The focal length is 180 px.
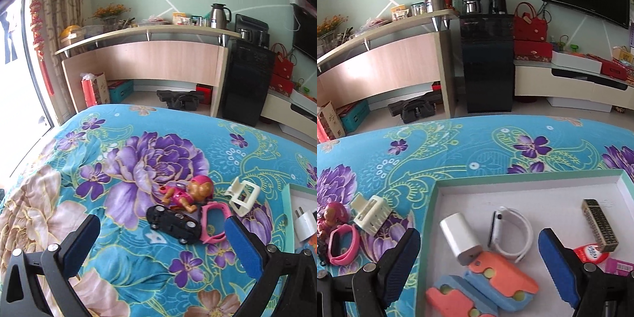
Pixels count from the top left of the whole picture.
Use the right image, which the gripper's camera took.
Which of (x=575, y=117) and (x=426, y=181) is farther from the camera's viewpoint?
(x=575, y=117)

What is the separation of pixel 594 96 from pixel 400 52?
1524 millimetres

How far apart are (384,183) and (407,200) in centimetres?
5.9

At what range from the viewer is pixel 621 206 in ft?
0.65

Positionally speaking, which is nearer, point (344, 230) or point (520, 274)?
point (520, 274)

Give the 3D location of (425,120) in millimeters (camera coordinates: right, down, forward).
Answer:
(-355, -279, 1238)

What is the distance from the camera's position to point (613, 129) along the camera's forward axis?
33.8 centimetres

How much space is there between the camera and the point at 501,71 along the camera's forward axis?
3.576 feet

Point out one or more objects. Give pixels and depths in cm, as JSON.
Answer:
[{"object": "low cream stand", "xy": [576, 82], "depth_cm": 112.0}, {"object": "tray", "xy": [431, 216], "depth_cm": 20.4}]

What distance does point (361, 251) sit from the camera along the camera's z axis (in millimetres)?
185

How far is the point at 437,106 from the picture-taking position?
135.9 cm

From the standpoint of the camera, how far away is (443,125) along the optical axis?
365 millimetres

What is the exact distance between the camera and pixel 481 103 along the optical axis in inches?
48.88

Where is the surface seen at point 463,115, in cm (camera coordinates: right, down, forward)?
(-8.5, -30.3, 126.0)

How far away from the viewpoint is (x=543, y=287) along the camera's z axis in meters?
0.14

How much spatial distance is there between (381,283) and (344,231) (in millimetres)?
218

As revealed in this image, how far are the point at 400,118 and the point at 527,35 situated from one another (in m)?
1.17

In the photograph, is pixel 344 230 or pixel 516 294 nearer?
pixel 516 294
